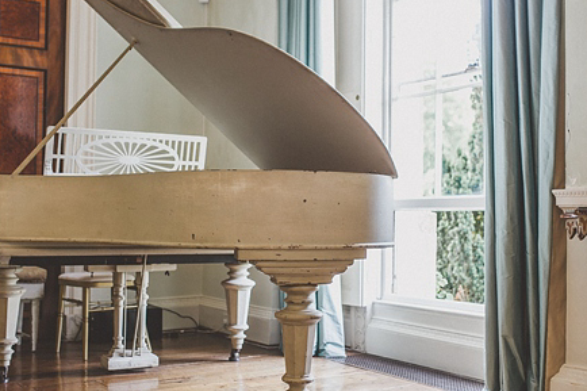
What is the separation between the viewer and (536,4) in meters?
2.90

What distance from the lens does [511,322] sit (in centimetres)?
290

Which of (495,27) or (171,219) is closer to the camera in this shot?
(171,219)

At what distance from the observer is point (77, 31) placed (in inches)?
191

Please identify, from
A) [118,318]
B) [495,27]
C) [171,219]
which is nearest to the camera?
[171,219]

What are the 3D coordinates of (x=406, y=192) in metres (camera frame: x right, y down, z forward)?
(0.62, -0.01, 4.11)

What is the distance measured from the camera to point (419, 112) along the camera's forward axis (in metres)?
4.03

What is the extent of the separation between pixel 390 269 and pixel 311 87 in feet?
6.85

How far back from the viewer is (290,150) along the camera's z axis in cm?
286

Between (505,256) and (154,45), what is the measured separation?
1547 millimetres

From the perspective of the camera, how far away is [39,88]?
4.83 meters

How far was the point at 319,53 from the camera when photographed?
4.25m

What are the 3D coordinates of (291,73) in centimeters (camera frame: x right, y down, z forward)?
(-1, -37, 227)

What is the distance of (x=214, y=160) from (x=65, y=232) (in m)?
2.79

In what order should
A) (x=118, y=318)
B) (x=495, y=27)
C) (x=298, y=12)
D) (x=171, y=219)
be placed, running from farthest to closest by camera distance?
1. (x=298, y=12)
2. (x=118, y=318)
3. (x=495, y=27)
4. (x=171, y=219)

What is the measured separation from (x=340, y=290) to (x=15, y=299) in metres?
1.70

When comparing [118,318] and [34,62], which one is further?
[34,62]

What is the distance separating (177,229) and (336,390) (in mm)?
1448

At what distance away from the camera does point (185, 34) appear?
2.40 metres

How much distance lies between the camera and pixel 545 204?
110 inches

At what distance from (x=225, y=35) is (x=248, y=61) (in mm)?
122

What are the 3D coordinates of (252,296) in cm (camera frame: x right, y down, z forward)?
(-27, 66, 486)

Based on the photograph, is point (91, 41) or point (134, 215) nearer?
point (134, 215)
